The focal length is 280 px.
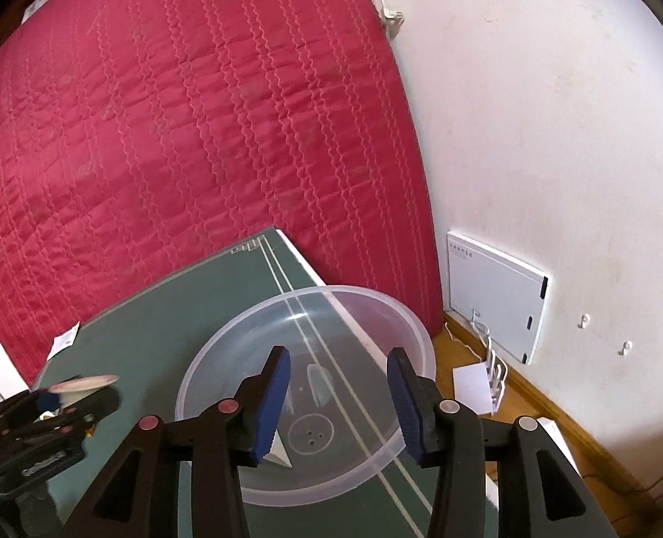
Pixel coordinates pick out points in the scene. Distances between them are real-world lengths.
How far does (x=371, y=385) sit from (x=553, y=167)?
0.574 meters

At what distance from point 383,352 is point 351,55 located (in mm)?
774

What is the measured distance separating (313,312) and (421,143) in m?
0.729

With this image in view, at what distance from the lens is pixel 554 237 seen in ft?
1.575

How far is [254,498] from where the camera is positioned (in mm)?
117

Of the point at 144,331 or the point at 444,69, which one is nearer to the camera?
the point at 144,331

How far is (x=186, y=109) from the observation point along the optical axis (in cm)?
52.9

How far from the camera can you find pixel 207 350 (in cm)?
25.8

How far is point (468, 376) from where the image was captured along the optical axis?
882 millimetres

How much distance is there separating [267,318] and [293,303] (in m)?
0.034

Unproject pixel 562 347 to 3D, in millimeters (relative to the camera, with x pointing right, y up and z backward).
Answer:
(623, -204, -528)

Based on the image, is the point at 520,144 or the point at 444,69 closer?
the point at 520,144

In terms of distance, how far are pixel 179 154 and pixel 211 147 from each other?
8.3cm

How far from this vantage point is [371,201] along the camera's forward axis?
78.5 centimetres

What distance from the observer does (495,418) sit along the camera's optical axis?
0.706 m

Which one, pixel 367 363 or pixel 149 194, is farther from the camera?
pixel 149 194

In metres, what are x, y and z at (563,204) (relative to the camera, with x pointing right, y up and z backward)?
(0.496, 0.147, -0.426)

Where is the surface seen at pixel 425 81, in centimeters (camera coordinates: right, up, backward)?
(26.7, 55.0, -63.3)

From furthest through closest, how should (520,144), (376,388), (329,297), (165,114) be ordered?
(165,114) > (520,144) > (329,297) > (376,388)

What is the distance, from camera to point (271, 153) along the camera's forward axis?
0.650 m

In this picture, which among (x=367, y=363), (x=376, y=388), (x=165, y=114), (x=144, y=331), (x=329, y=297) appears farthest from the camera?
(x=165, y=114)

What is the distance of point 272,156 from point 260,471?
66.4 cm

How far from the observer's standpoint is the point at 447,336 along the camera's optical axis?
1.102 m
